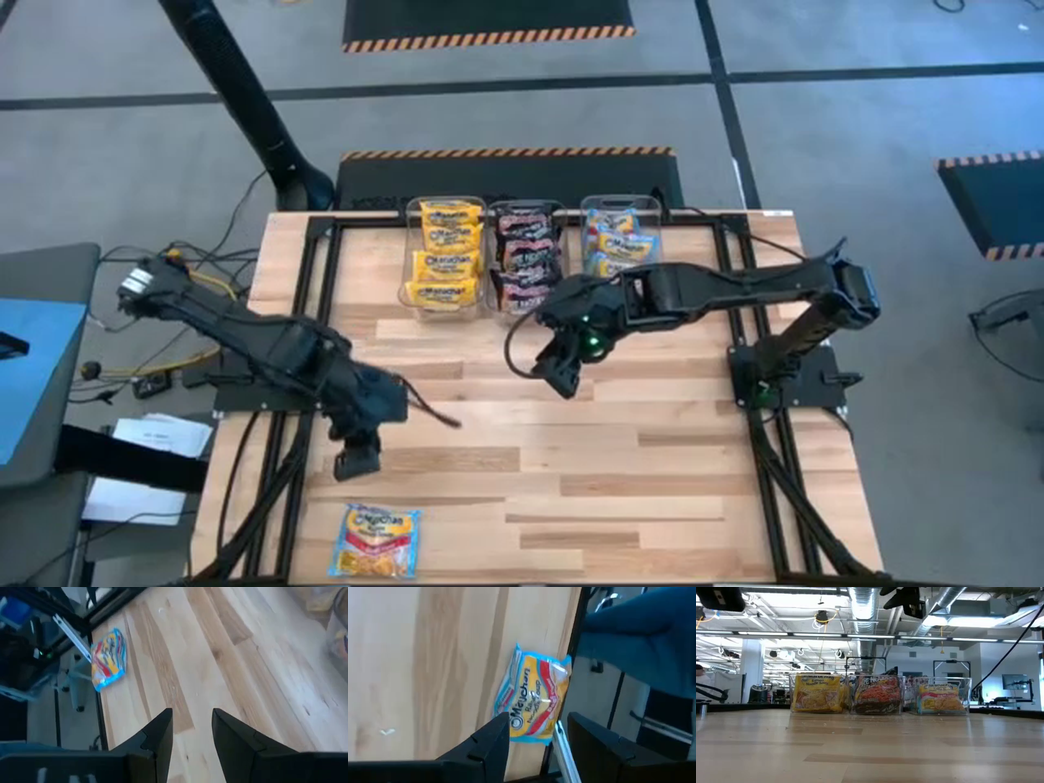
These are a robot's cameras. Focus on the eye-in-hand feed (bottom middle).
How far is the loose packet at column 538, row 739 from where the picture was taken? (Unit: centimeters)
Looks like 31.5cm.
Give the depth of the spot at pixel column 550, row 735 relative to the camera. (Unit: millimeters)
Roughly 325mm.
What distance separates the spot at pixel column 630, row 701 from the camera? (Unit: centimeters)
The depth is 199.1cm.
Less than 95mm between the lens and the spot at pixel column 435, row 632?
No.
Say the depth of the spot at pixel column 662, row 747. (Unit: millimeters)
Somewhere near 1880mm.
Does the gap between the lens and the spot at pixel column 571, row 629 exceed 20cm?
Yes.
